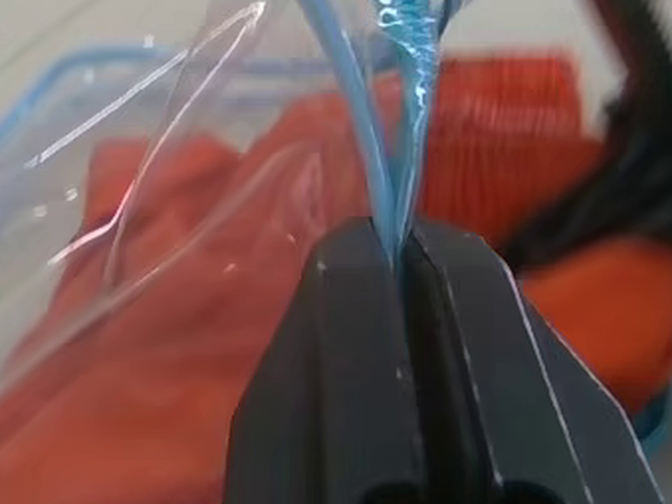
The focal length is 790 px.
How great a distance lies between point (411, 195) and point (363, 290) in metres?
0.02

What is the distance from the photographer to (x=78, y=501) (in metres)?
0.14

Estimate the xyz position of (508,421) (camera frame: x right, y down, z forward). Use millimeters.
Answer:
(13, 13, 62)

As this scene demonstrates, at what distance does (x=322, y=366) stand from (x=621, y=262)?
4.08 inches

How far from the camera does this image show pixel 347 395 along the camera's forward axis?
0.205 feet

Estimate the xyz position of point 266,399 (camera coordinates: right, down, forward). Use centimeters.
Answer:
(-0.6, 1.2, 6.6)

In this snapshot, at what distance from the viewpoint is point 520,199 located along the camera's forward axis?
0.18m

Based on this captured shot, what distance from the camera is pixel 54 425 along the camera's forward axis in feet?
0.54

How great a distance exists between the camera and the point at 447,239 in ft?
0.27

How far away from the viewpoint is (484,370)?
66 millimetres

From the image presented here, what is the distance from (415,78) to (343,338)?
0.05 meters

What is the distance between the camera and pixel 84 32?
34.1cm

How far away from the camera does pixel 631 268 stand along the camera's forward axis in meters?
0.15

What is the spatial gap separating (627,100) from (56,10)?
0.28m

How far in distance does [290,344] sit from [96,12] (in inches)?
12.75

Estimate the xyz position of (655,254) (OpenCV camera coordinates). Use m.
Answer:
(0.061, 0.000, 0.153)

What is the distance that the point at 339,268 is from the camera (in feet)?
0.25

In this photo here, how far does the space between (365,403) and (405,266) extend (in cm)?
2.3
